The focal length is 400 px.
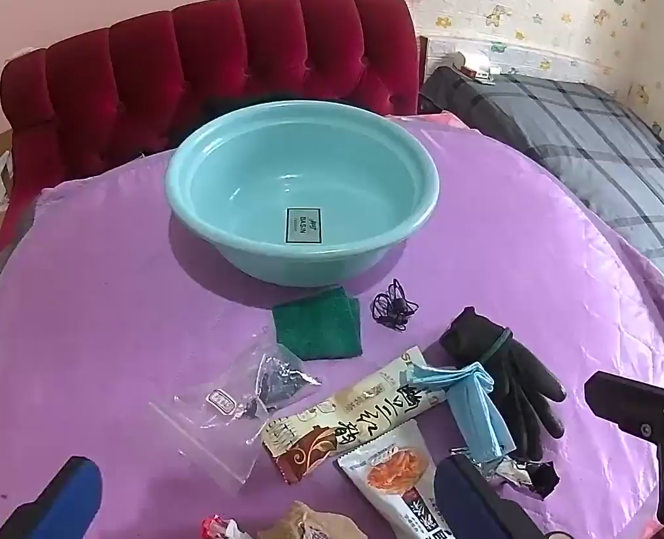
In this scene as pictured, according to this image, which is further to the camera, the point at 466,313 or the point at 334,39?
the point at 334,39

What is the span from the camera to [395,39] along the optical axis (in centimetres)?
108.7

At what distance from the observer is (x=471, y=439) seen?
0.285 metres

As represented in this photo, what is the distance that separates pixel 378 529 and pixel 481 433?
0.108 m

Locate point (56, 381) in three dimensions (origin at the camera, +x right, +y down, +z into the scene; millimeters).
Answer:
(-257, 98, 301)

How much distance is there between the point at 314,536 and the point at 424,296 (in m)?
0.253

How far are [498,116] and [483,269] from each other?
937mm

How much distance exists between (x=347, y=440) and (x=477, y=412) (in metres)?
0.105

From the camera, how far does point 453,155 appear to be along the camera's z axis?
573 millimetres

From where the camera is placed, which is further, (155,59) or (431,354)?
(155,59)

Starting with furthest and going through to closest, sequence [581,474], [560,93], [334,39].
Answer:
[560,93] > [334,39] > [581,474]

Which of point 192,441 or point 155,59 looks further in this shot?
point 155,59

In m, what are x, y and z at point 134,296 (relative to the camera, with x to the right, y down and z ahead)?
(-0.200, 0.022, 0.375)

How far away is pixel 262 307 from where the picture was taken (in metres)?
0.380

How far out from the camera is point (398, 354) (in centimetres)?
35.7

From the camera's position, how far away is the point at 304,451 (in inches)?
10.78

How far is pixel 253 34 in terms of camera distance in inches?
38.10

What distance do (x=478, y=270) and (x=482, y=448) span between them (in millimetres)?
208

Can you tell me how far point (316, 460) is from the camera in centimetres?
27.7

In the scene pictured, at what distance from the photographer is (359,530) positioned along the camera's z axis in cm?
24.0

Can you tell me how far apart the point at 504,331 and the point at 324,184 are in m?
0.282

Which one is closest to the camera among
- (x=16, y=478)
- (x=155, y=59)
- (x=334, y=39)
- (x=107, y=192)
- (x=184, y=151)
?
(x=16, y=478)

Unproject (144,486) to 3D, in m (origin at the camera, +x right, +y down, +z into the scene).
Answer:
(-0.145, 0.168, 0.255)
